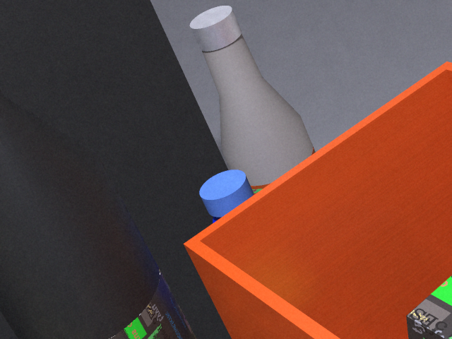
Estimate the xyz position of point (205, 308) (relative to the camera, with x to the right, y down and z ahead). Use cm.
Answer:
(-2.1, 14.1, 101.7)

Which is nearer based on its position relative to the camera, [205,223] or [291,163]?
[291,163]

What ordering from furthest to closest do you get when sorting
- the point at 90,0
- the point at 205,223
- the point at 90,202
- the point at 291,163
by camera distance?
the point at 205,223 → the point at 90,0 → the point at 291,163 → the point at 90,202

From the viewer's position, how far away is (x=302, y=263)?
59.3cm

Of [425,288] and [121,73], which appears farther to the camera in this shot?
[121,73]

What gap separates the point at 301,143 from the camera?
68.8 cm

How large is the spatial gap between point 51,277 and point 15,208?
4.1 cm

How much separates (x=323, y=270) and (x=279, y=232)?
44 mm

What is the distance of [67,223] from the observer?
0.51 metres

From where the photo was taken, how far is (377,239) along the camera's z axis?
61.6 centimetres

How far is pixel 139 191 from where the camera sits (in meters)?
0.94

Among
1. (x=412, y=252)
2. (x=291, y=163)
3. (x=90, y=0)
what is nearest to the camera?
(x=412, y=252)

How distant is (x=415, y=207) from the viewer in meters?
0.62

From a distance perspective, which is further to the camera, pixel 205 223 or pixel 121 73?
pixel 205 223

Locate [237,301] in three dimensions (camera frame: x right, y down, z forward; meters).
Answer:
(0.006, 0.069, 0.528)

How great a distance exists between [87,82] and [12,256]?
1.323 ft

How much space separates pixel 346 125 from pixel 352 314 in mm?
2099

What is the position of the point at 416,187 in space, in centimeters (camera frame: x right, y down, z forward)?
(11.7, 1.1, 62.1)

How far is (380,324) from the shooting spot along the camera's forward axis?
63.7 cm

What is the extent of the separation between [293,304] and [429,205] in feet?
0.36

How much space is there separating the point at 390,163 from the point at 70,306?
211mm

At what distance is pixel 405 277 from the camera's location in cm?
63.7

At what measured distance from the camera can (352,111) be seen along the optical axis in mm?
2751
